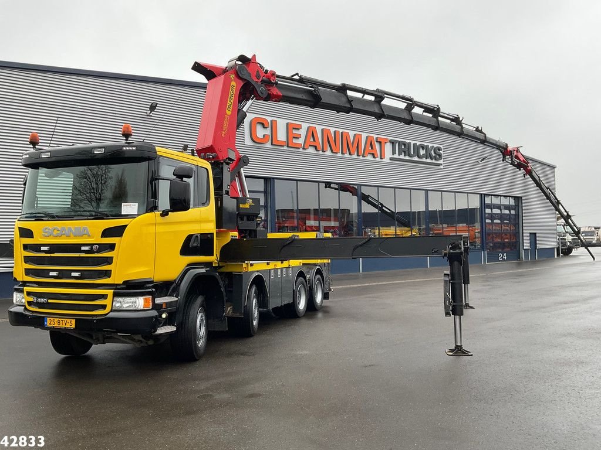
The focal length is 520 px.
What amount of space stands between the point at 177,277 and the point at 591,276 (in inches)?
807

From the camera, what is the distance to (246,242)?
852cm

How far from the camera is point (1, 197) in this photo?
1748cm

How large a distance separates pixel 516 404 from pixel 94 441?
421 centimetres

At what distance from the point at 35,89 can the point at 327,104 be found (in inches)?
463

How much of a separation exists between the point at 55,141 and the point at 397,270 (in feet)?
61.9

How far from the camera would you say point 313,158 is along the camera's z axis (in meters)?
26.7

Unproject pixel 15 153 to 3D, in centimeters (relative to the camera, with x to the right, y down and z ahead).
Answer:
(-984, -246, 1788)

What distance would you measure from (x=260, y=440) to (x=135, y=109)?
18448 mm

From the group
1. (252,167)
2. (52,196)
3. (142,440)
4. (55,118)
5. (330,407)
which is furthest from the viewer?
(252,167)

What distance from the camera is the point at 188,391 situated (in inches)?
240

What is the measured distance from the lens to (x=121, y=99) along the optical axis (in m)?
20.2

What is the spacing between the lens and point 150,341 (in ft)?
22.6

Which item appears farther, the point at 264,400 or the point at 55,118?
the point at 55,118

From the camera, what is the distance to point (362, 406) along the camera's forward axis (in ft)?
17.9

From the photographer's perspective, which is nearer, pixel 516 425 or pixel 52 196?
pixel 516 425

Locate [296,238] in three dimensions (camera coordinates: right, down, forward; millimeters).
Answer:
(-72, 216, 8469)

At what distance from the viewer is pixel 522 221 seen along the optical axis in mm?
40625

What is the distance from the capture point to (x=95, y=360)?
7742 mm

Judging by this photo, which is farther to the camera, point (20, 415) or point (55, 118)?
point (55, 118)

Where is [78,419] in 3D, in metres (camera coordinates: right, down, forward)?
(-2.22, 1.95, 5.18)

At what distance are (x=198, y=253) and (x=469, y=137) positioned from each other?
11.6 m

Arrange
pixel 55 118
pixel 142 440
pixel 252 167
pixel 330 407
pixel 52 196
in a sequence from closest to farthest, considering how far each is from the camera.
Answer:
pixel 142 440 < pixel 330 407 < pixel 52 196 < pixel 55 118 < pixel 252 167
